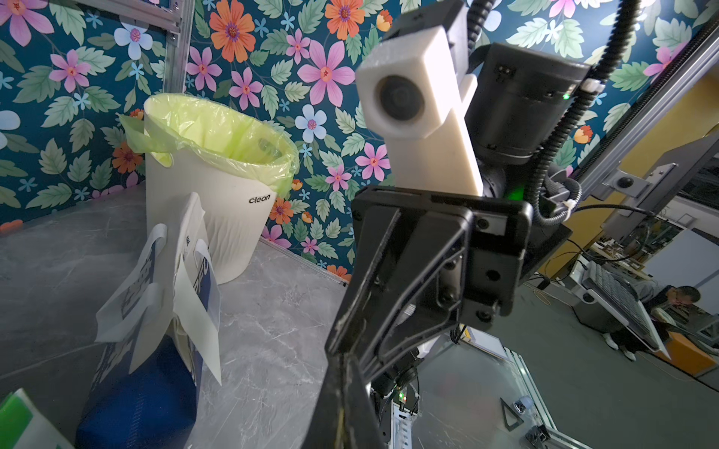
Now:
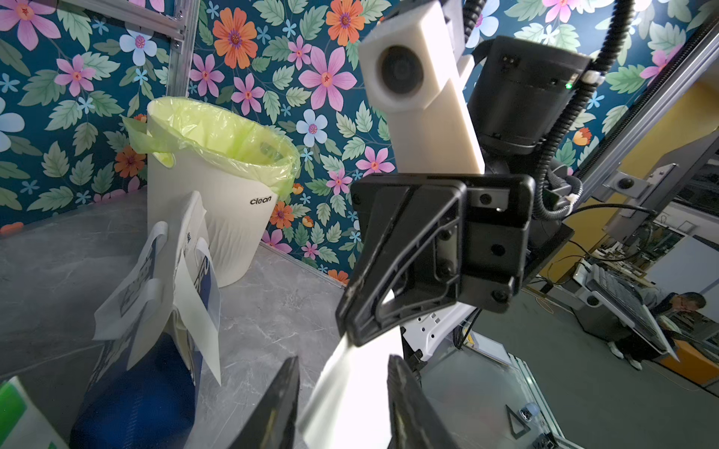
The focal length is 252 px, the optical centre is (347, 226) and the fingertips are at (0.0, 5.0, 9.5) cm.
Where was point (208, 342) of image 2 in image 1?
[208, 344]
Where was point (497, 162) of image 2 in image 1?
[494, 170]
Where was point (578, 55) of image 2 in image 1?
[575, 66]
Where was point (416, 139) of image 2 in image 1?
[416, 163]
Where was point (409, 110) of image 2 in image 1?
[409, 138]
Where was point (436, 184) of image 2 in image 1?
[441, 211]
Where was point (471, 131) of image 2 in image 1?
[471, 155]
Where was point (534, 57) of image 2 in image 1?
[531, 68]
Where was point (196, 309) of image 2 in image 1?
[196, 313]
